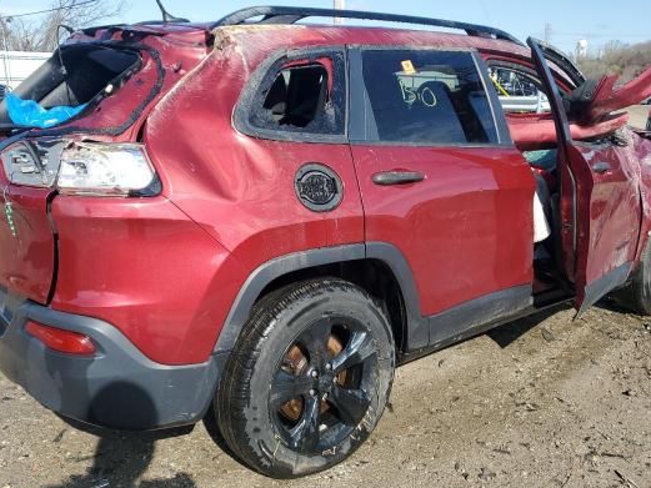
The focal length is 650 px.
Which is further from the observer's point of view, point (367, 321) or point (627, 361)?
point (627, 361)

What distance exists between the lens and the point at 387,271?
2815mm

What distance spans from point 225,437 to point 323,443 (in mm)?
436

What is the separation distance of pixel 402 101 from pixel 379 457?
1620mm

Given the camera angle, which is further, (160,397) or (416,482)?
(416,482)

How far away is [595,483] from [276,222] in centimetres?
175

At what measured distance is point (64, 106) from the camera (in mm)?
2939

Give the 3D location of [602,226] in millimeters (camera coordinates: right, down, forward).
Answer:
(1519, -96, 3519)

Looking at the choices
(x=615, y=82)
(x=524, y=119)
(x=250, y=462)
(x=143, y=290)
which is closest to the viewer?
(x=143, y=290)

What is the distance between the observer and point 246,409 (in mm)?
2463

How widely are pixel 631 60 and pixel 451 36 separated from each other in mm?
53184

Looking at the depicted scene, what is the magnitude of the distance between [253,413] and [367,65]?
5.09 feet

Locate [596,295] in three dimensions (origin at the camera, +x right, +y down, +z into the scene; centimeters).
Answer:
(153, 29, 361)

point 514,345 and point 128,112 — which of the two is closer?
point 128,112

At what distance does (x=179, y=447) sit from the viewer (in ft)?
9.67

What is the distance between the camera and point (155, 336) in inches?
87.1

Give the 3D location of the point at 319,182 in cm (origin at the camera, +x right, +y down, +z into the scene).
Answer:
(-2, -24, 252)

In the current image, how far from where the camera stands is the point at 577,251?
3.44 m

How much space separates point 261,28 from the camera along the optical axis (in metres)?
2.55

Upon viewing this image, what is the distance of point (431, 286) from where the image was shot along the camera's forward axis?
9.72 ft

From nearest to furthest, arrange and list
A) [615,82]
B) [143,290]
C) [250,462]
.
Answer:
[143,290]
[250,462]
[615,82]

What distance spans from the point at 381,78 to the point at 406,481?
5.77 ft

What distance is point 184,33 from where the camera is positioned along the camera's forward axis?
8.22ft
